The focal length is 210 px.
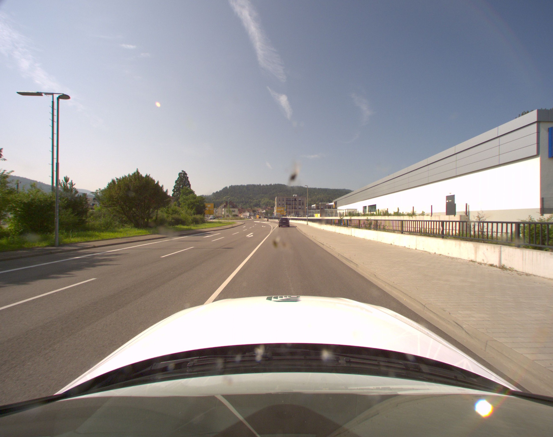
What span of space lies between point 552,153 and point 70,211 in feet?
111

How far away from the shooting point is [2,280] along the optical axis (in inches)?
220

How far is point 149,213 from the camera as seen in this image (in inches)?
892

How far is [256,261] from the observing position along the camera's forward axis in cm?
737

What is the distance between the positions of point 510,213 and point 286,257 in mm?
18718

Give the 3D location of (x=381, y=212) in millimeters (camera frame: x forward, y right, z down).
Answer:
(31063, 15209, -686)

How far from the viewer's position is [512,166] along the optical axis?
15444mm

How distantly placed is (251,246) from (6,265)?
30.2 ft

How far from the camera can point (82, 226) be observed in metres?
17.5

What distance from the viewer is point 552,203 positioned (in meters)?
13.6

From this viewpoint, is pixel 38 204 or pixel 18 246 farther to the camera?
pixel 38 204

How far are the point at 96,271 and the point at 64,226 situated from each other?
43.7 feet

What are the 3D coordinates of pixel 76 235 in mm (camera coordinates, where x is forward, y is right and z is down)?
(13416, -13240, 1190)

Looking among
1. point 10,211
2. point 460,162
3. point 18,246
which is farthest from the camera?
point 460,162

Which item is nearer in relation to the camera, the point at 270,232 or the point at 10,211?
the point at 10,211

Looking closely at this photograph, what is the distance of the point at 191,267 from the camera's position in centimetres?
662

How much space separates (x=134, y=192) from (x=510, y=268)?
81.4 ft

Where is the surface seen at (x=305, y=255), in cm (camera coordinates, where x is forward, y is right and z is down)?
(864, 104, 156)

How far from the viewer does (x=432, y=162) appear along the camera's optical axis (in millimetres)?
23780

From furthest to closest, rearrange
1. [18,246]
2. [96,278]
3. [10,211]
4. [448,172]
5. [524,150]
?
[448,172], [524,150], [10,211], [18,246], [96,278]

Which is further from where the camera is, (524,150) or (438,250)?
(524,150)

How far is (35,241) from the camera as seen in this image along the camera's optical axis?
1134 centimetres

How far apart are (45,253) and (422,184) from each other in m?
33.6
